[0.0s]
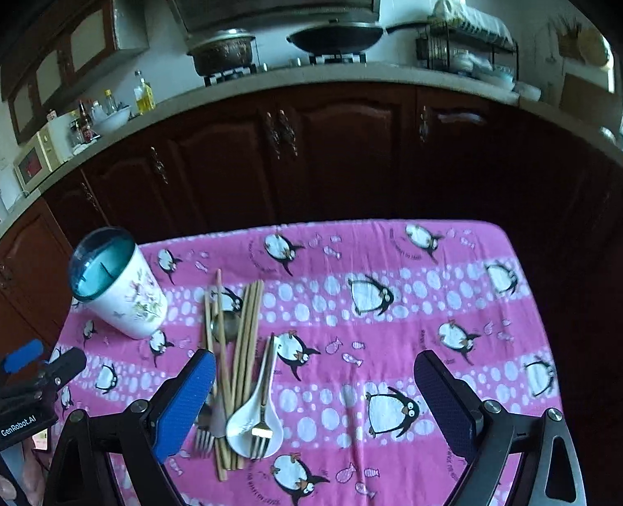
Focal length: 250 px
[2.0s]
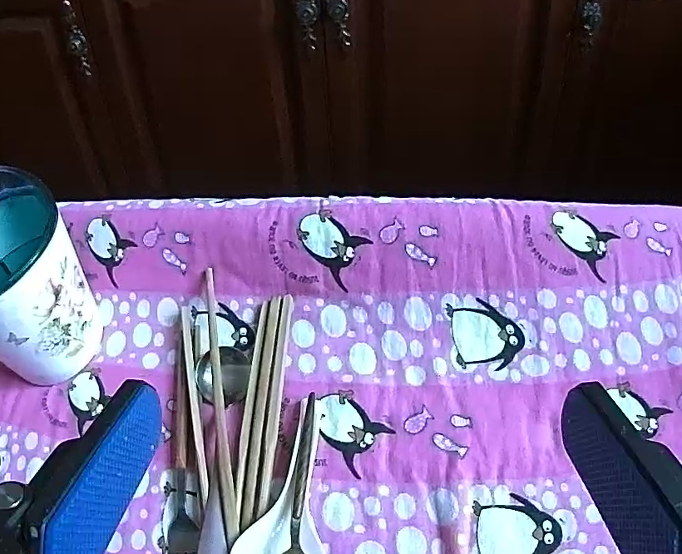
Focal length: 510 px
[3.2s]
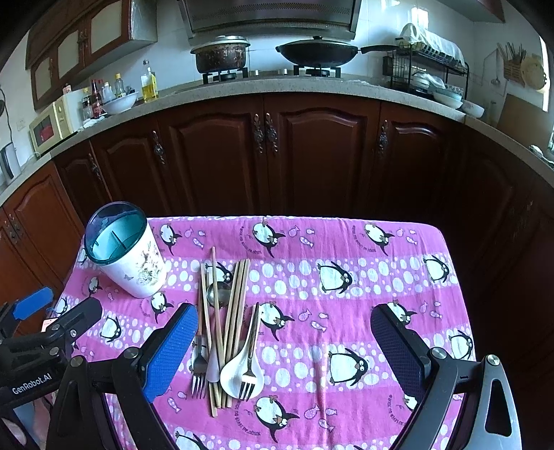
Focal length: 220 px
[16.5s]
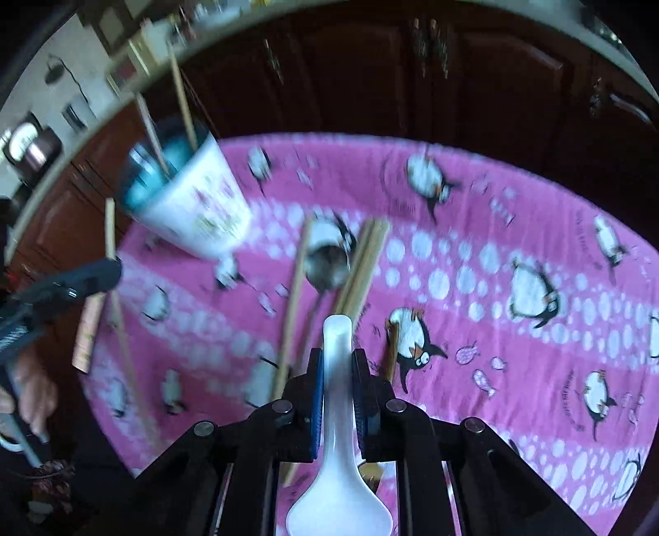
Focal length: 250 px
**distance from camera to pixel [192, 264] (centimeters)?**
26.9 cm.

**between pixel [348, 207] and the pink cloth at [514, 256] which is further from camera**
Pixel [348, 207].

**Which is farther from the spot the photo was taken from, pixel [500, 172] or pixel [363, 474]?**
Pixel [500, 172].

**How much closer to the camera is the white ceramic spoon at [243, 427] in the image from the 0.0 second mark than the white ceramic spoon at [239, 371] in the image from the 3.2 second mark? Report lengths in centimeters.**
3.3 cm.

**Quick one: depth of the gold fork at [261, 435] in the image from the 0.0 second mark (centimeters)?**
18.4 cm.

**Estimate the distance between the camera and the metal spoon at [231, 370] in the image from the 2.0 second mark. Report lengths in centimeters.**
33.7 cm.

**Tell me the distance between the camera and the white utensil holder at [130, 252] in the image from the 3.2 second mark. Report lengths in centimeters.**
25.9 cm.

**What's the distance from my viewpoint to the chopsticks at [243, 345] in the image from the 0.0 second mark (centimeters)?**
26.7 cm.

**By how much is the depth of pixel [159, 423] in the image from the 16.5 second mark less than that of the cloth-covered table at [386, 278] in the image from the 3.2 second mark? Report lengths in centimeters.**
12.8 cm.

